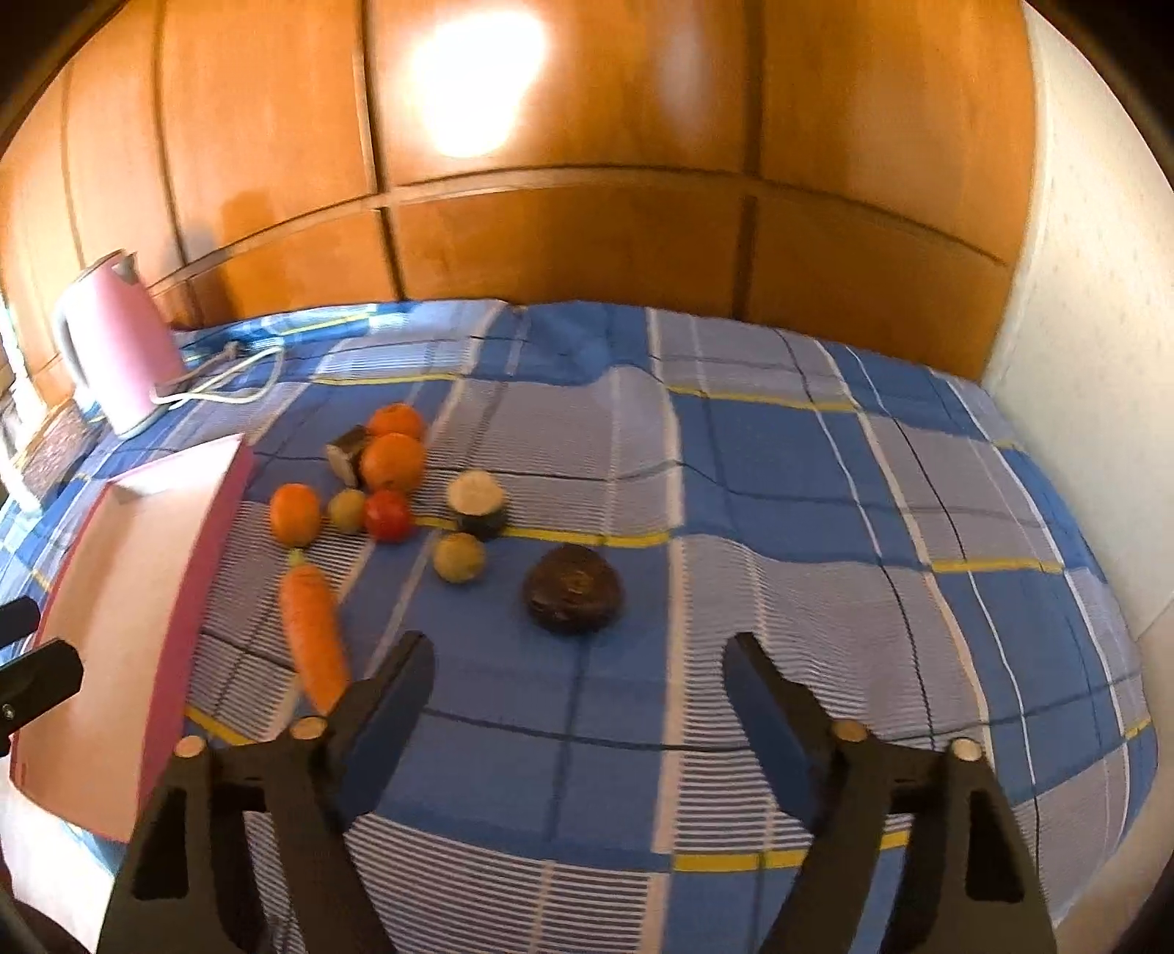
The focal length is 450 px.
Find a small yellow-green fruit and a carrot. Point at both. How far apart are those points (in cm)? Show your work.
Small yellow-green fruit: at (458, 558), depth ≈ 21.0 cm
Carrot: at (303, 594), depth ≈ 18.3 cm
Difference across the image ≈ 7.5 cm
Depth difference = 21.0 - 18.3 = 2.7 cm
Straight-line distance = √(difference across the image² + depth difference²) = √(7.5² + 2.7²) = 8.0 cm
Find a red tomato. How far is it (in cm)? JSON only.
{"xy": [389, 521], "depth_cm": 23.1}
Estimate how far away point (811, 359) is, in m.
0.371
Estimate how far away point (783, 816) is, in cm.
12.8
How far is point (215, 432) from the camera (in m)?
0.342
